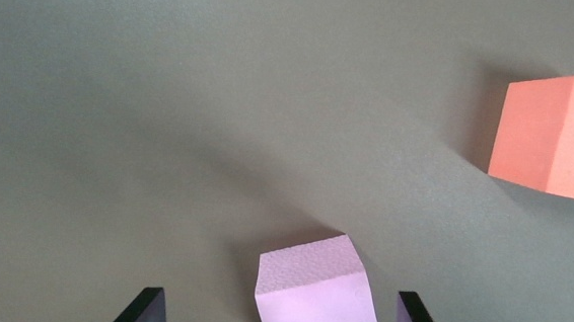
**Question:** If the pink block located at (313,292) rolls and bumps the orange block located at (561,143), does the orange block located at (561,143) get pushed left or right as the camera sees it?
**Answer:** right

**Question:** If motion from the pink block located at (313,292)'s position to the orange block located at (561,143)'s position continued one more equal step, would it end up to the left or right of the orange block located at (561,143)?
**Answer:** right

